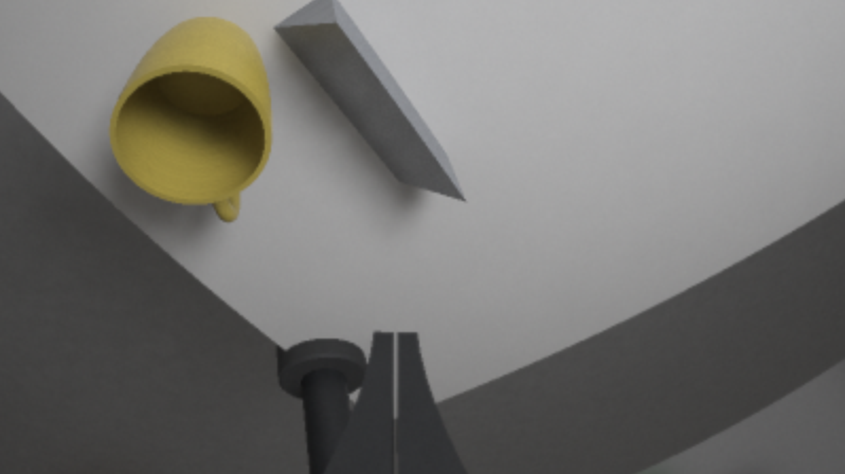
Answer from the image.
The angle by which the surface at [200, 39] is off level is 86 degrees.
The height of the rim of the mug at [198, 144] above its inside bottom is 7.4 cm.
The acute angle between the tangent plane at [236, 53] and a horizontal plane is 87 degrees.
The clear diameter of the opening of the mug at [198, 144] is 7.5 cm.
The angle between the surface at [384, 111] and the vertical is 38 degrees.
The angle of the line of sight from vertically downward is 46 degrees.
